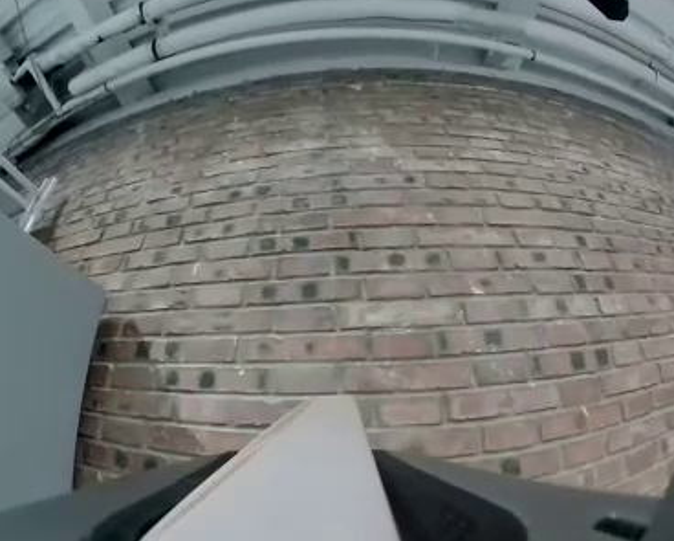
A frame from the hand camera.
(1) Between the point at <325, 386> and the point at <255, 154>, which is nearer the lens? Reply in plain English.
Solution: The closer one is the point at <325, 386>.
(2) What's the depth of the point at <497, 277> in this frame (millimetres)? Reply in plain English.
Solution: About 559 mm from the camera.
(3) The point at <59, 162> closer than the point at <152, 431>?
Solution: No.
